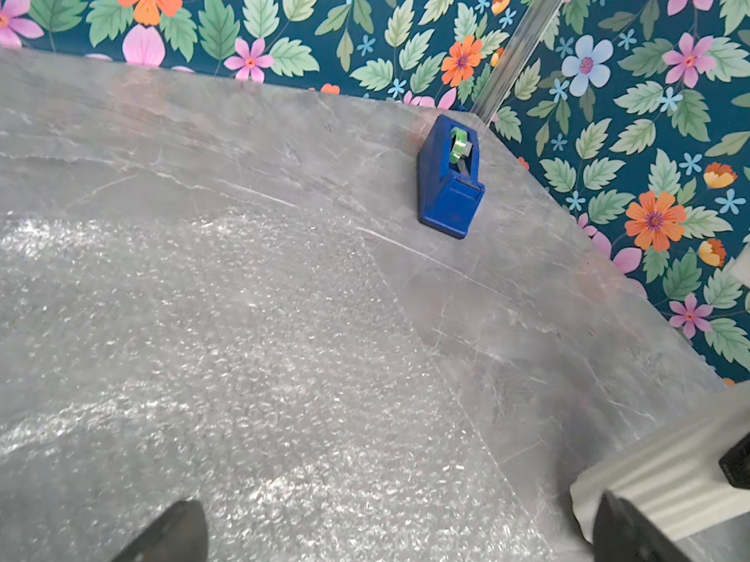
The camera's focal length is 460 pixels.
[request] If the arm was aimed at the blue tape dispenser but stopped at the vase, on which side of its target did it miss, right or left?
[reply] right
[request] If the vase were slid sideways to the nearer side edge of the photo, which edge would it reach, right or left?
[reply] right
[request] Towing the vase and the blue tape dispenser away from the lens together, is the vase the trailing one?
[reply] yes
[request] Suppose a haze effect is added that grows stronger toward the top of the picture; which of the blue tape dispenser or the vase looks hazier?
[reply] the blue tape dispenser
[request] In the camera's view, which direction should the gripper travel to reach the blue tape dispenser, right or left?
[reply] right
